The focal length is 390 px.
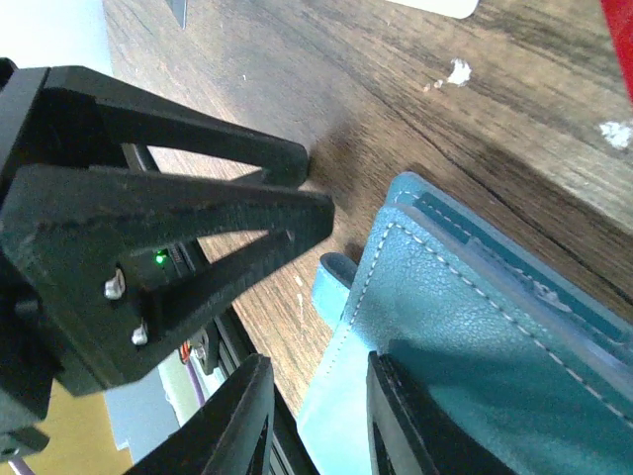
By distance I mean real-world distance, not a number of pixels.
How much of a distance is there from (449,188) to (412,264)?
1.00 inches

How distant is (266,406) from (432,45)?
0.093 metres

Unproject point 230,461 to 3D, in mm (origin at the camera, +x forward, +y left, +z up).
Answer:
(60, 13, -35)

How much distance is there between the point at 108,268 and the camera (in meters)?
0.083

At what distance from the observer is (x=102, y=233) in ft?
0.254

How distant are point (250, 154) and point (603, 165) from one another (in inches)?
3.83

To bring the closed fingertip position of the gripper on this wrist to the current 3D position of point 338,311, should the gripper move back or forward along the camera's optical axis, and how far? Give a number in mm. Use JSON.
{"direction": "forward", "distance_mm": 29}

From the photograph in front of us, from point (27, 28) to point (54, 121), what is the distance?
0.466m

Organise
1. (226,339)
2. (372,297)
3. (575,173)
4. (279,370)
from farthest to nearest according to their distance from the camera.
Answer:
(226,339) > (279,370) > (372,297) > (575,173)

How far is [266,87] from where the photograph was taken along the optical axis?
0.154 metres

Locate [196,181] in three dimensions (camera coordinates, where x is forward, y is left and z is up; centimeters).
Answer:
(9.4, 2.9, 1.4)

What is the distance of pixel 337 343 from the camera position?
10.7cm

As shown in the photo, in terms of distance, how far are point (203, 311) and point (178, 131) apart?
0.181 feet

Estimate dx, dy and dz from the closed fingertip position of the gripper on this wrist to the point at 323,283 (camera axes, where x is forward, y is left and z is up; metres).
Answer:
(0.032, -0.002, 0.019)

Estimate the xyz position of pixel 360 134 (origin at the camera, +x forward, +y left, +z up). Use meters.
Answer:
(0.114, -0.014, 0.030)

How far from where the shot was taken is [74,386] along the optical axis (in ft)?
0.342

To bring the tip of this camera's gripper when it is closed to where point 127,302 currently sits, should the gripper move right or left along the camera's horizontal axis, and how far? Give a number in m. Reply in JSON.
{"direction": "left", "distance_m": 0.050}

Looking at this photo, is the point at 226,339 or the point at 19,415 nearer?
the point at 19,415

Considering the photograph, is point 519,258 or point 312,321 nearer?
point 519,258

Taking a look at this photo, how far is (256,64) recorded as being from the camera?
15.6 cm

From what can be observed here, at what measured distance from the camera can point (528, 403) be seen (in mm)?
65

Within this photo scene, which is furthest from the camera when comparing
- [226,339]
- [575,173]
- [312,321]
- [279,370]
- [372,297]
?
[226,339]

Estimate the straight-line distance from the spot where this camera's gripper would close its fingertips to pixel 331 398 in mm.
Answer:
27

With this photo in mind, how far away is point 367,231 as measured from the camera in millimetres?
122

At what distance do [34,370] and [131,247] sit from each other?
0.137ft

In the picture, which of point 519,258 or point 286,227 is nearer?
point 519,258

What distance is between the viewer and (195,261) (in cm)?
33.0
